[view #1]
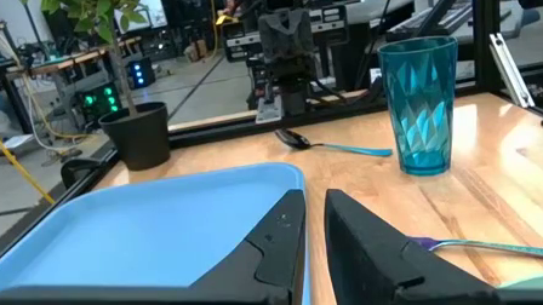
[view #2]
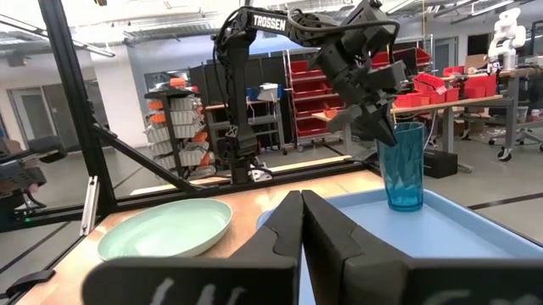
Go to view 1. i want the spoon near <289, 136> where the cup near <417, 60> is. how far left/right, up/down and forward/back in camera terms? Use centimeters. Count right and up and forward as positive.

13.4, 7.9, -22.4

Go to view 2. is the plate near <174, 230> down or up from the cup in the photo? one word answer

down

